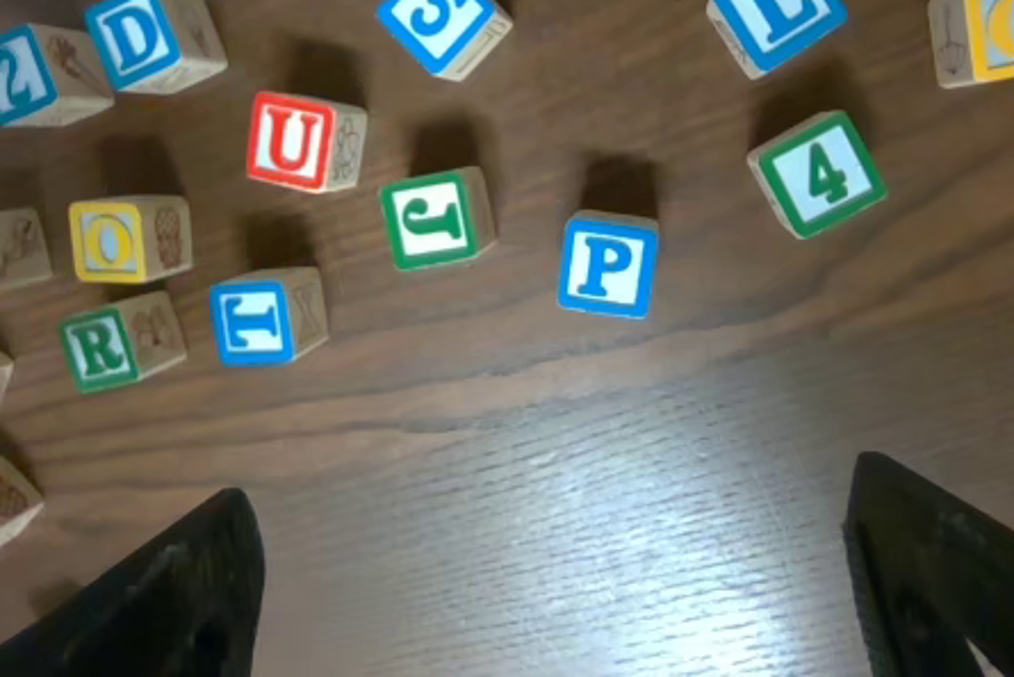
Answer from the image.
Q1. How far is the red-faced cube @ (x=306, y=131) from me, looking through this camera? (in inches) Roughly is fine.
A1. 10 in.

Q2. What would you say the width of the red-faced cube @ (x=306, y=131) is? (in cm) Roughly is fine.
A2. 4 cm.

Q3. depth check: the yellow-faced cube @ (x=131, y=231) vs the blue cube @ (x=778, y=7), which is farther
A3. The yellow-faced cube.

